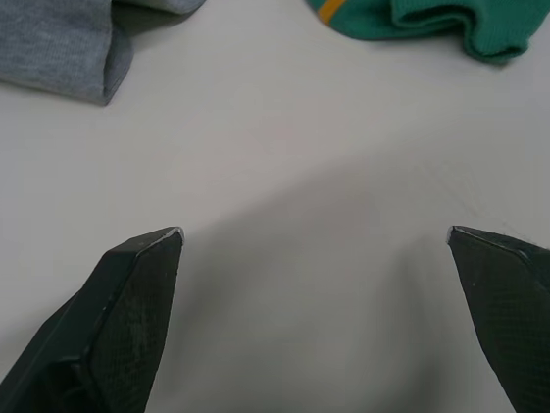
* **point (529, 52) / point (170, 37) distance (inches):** 6
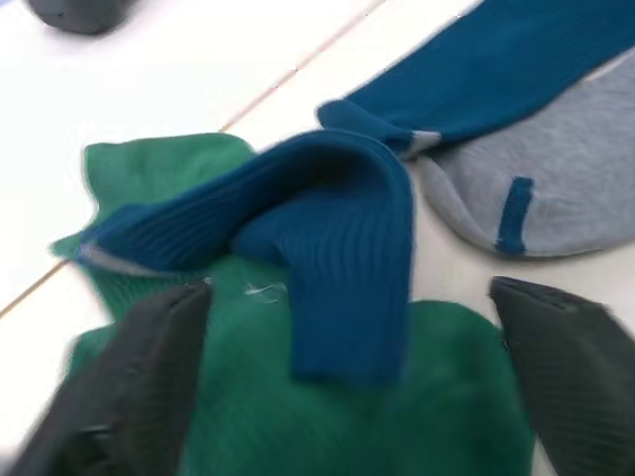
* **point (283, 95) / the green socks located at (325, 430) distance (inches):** 8
